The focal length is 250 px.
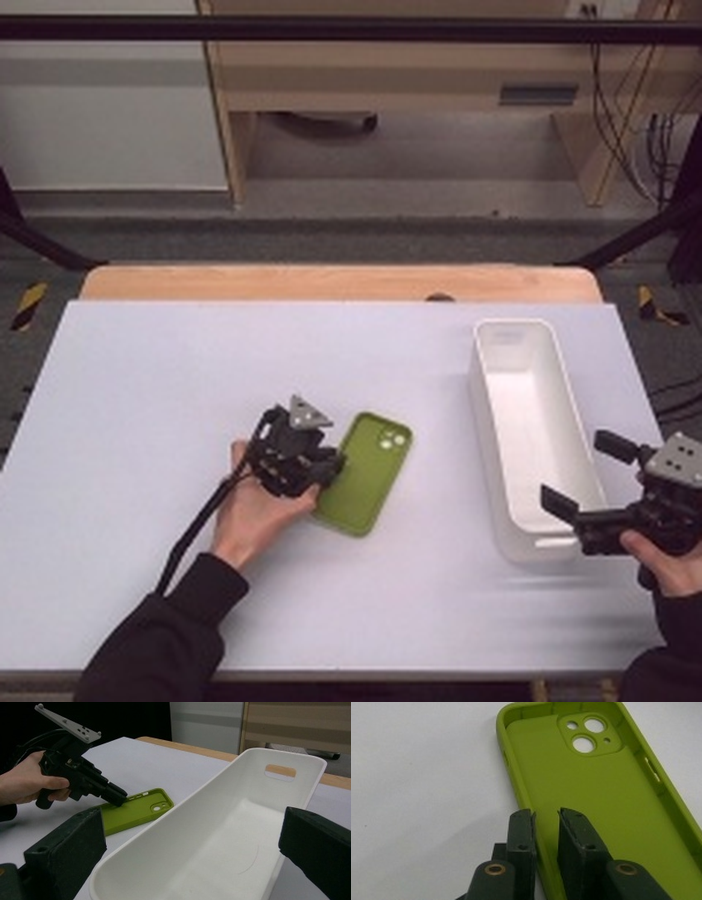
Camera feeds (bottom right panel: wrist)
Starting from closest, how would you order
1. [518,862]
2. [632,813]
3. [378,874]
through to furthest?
[518,862]
[378,874]
[632,813]

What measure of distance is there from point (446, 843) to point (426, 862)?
0.040 feet

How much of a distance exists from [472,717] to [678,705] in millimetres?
136

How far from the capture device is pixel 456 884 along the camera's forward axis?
0.10 meters

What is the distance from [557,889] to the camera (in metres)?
0.09

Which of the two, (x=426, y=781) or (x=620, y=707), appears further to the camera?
(x=620, y=707)

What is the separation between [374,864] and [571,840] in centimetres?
8.6

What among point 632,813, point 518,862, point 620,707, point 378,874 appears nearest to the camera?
point 518,862

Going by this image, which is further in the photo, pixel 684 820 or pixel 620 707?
pixel 620 707

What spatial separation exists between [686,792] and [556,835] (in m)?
0.09

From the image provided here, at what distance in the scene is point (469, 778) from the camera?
0.13 metres

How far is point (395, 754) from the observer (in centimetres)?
13.5

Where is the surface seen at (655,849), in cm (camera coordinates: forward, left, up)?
(11.8, -6.1, -2.3)

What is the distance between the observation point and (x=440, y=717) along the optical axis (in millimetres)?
150

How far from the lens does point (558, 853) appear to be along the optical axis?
0.308 feet

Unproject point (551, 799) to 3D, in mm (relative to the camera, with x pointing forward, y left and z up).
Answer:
(124, -12, 1)

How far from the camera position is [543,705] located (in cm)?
14.8

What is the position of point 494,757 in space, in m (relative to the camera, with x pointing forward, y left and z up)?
(0.139, 0.018, 0.024)

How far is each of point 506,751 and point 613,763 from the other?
59 mm

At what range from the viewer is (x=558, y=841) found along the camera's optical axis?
0.09 m

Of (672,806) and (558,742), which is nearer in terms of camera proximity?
(672,806)

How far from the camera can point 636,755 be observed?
142 mm

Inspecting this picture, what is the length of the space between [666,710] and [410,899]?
18.6 centimetres
